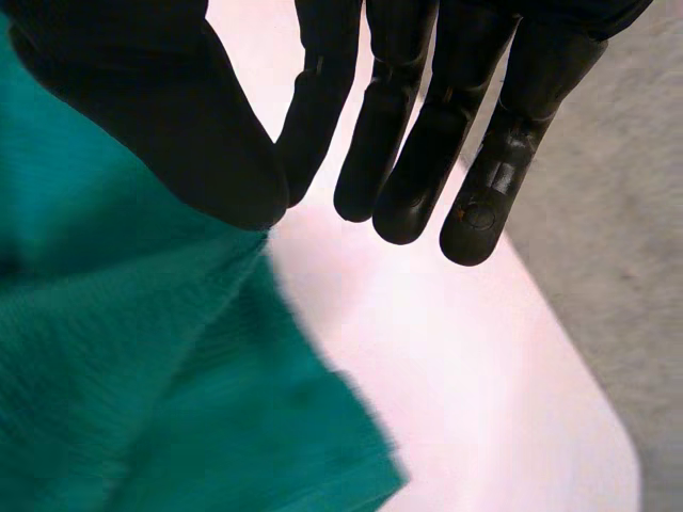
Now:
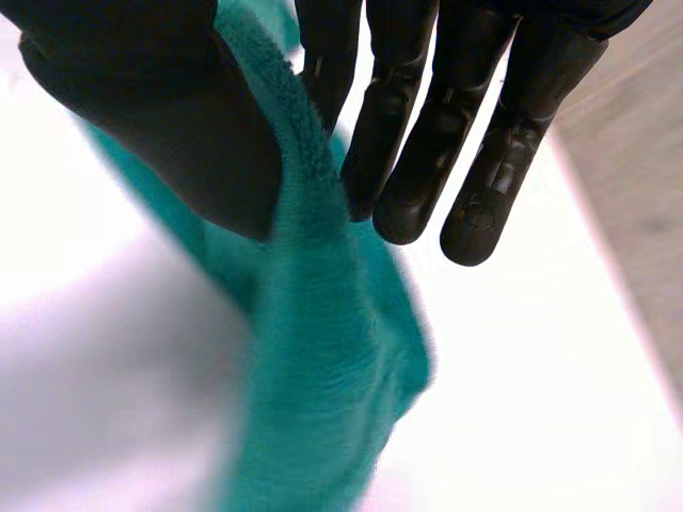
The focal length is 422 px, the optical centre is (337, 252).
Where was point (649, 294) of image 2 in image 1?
[546, 224]
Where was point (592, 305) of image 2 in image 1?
[500, 242]
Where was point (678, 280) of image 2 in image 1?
[568, 204]
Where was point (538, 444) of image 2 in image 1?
[476, 384]
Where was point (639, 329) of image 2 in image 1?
[543, 259]
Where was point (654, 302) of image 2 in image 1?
[552, 230]
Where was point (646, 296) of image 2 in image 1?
[543, 226]
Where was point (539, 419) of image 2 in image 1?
[472, 359]
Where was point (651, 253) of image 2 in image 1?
[541, 184]
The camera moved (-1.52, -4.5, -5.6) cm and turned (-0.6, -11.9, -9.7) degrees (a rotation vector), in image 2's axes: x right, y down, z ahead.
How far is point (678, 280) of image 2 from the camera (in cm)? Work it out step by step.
Same point in image 1: (568, 204)
Lens distortion: small
Corrected for the turn = (568, 204) rotated by (0.6, 11.9, 9.7) degrees = (705, 246)
Parallax in y = 246 - 280 = -34 px
Pixels from centre = 246 - 252 = -6 px
Depth = (focal length * move down - pixels from centre * move ahead) / parallax = (422 * (-4.5) - (-6) * (-5.6)) / (-34) = (-1899 - 33.6) / (-34) = -1932.6 / (-34) = 56.8 cm
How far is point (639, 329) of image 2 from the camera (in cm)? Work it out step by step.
Same point in image 1: (543, 259)
Lens distortion: small
Corrected for the turn = (543, 259) rotated by (0.6, 11.9, 9.7) degrees = (661, 303)
Parallax in y = 303 - 329 = -26 px
Pixels from centre = 303 - 252 = 51 px
Depth = (focal length * move down - pixels from centre * move ahead) / parallax = (422 * (-4.5) - 51 * (-5.6)) / (-26) = (-1899 - (-285.6)) / (-26) = -1613.4 / (-26) = 62.1 cm
